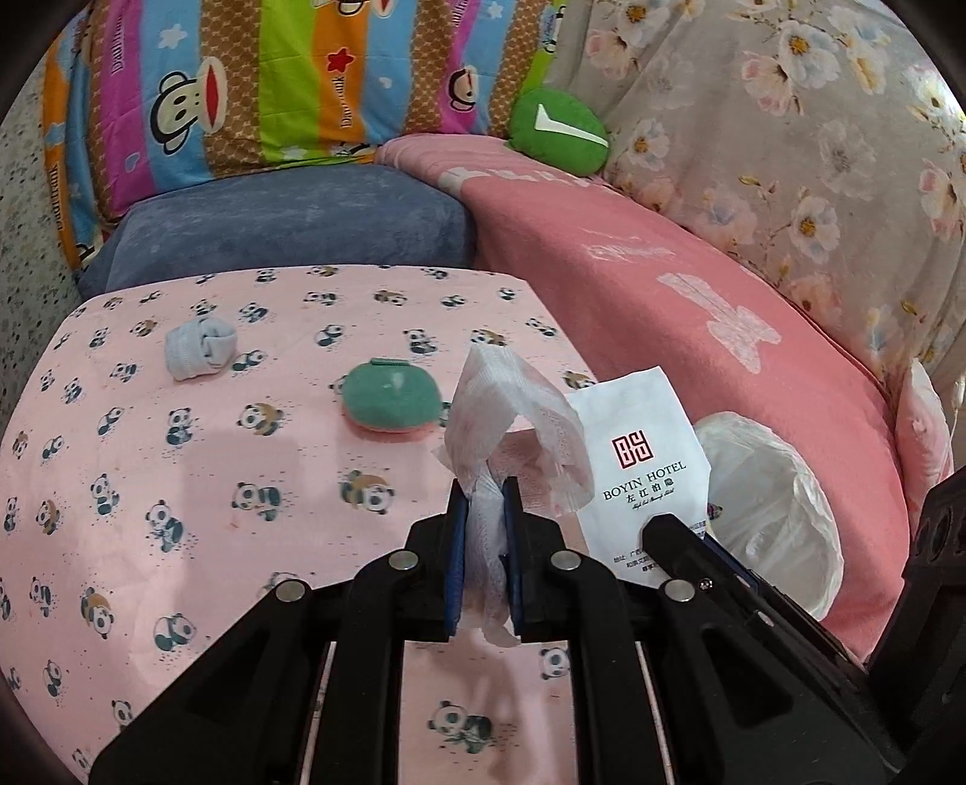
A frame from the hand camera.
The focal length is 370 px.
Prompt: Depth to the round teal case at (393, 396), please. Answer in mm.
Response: 245 mm

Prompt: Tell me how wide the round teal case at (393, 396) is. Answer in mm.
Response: 71 mm

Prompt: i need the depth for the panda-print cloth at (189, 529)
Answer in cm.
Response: 16.9 cm

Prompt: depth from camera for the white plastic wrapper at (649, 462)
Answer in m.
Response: 0.148 m

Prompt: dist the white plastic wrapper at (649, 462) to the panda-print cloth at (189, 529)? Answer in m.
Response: 0.267 m

